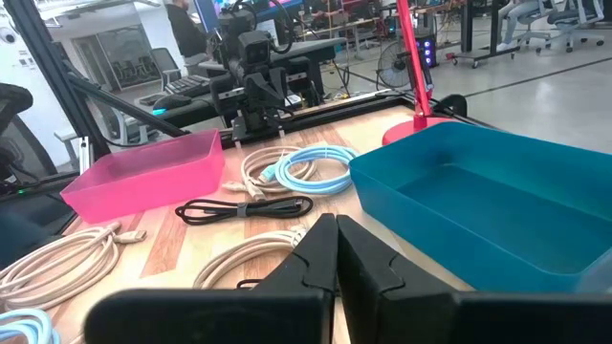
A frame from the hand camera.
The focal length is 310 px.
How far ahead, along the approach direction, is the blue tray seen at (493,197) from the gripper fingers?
Close to 0.252m.
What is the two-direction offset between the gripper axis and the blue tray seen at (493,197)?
The gripper should go 0.220m to the right and 0.106m down.
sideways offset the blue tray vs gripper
Around 0.220m to the right.
